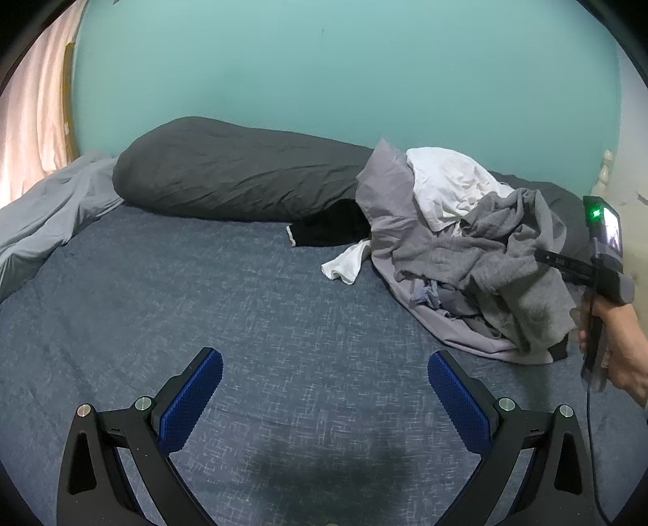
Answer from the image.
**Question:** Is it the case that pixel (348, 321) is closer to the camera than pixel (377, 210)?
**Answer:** yes

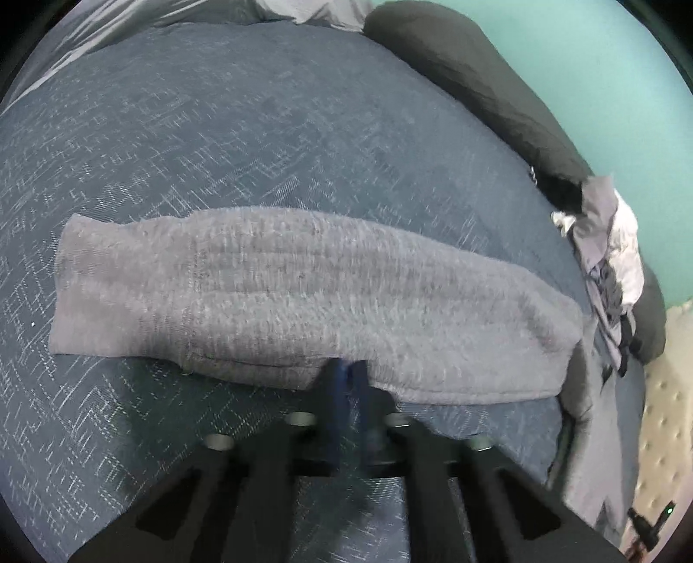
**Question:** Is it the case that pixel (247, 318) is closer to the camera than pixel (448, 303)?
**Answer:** yes

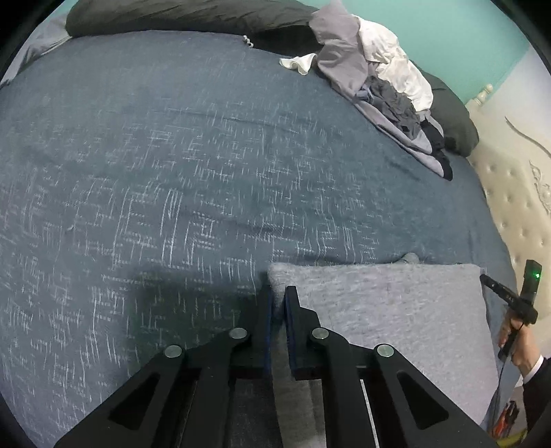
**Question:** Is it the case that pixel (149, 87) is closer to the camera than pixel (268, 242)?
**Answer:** no

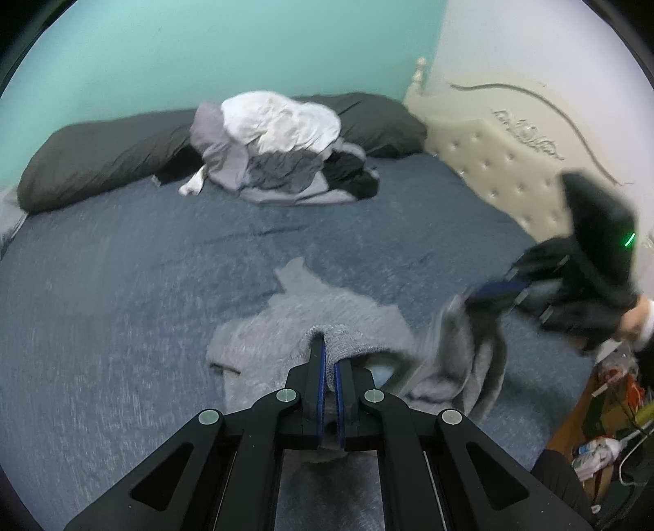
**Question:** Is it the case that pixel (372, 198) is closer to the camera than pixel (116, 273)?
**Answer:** no

